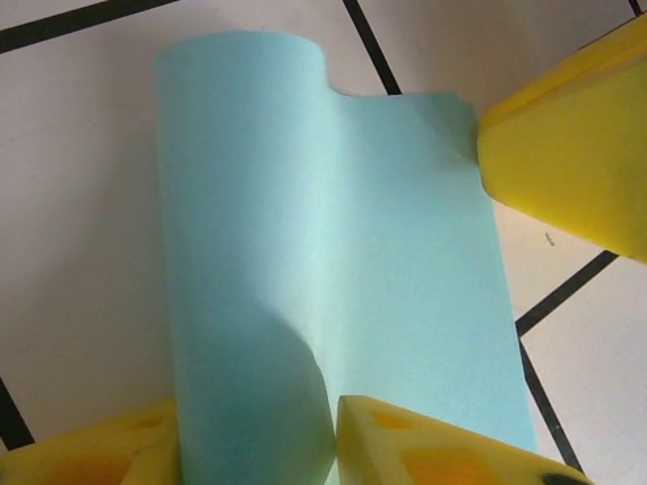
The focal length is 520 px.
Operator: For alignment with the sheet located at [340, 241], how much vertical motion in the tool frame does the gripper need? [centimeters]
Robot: 2.2 up
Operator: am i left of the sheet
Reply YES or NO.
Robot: YES
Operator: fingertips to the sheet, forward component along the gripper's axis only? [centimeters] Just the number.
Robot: 2.8
